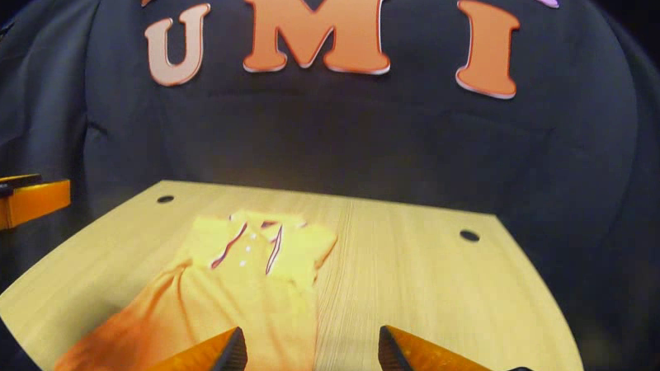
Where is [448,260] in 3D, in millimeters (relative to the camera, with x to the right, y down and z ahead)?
(228, 153, 449)

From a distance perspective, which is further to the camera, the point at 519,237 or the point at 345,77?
the point at 519,237

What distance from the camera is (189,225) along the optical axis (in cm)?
52.9

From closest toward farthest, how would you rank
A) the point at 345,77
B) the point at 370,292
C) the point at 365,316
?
the point at 365,316, the point at 370,292, the point at 345,77

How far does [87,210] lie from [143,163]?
318 millimetres

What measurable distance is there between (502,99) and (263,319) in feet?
2.30

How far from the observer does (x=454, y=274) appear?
40.5 centimetres

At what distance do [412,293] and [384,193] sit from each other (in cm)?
37.9

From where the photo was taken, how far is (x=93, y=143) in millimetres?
629

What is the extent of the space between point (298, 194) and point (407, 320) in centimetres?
51.9

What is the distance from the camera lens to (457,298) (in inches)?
13.52

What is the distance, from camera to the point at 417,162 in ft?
2.11

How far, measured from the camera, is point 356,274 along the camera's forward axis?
0.40 m

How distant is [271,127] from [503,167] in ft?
2.04

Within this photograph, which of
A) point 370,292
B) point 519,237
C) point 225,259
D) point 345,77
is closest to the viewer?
point 370,292

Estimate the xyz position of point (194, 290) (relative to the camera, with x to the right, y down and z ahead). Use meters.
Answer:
(-0.193, 0.166, 0.315)

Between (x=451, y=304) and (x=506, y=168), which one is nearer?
(x=451, y=304)

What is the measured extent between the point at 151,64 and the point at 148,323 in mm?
811

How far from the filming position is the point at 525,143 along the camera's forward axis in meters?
0.55

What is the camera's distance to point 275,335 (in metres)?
0.26

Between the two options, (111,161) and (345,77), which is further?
(111,161)

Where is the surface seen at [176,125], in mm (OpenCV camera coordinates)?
(-464, -227, 706)

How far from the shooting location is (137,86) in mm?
647
